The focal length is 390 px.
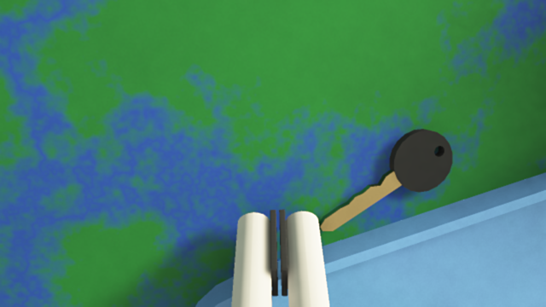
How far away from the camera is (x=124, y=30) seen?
0.120 m

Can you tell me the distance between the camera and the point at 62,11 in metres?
0.116

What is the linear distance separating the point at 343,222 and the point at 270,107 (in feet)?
0.161

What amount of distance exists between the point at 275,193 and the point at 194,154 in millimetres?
31

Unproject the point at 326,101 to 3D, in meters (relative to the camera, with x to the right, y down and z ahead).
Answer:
(0.018, -0.018, 0.135)

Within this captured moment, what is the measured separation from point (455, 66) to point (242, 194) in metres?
0.088

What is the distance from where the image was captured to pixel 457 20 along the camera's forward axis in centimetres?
13.7

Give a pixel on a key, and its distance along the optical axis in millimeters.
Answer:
[404,171], 141 millimeters

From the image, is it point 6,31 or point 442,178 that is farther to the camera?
point 442,178

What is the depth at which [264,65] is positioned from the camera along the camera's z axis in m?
0.129

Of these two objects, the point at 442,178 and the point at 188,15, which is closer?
the point at 188,15

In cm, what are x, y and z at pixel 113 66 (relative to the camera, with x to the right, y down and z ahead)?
(-4.9, -2.7, 12.1)

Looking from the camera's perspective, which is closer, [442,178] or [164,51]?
[164,51]

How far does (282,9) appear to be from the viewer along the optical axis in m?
0.126

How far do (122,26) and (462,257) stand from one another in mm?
148

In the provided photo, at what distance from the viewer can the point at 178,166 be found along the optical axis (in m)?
0.131

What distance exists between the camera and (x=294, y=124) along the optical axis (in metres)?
0.134

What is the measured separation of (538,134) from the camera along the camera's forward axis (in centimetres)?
15.1
